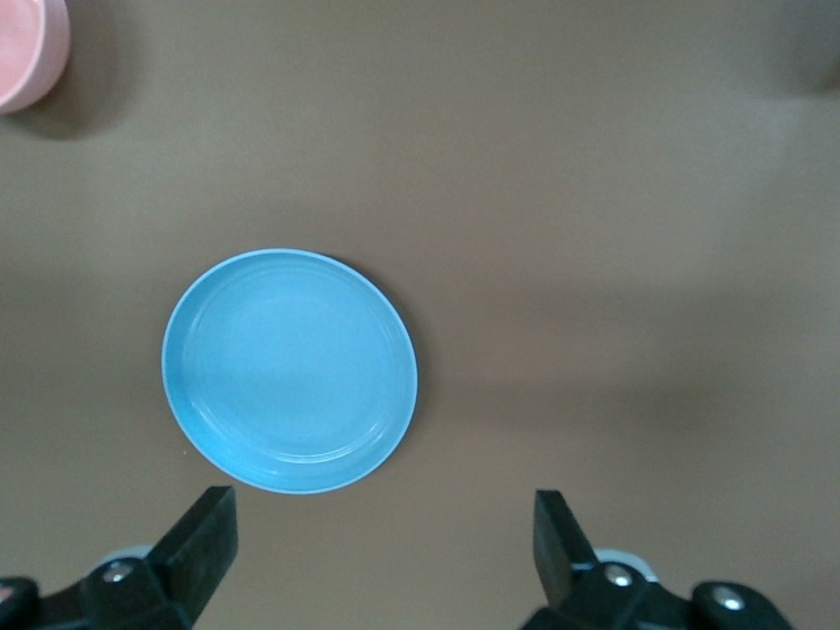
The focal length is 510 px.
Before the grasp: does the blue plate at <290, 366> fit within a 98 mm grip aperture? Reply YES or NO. NO
